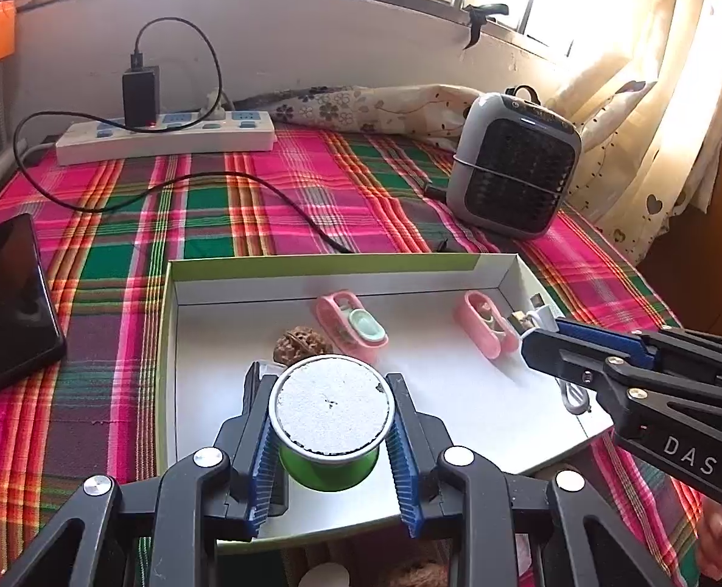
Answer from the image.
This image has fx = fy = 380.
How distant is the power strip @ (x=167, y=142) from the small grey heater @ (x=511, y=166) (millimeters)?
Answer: 345
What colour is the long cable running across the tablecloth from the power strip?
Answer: Black.
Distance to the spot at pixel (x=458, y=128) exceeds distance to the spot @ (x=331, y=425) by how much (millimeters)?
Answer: 405
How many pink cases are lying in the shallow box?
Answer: Two pink cases.
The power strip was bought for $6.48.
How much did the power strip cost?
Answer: $6.48.
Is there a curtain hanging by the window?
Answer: Yes, a light curtain hangs by the window on the right.
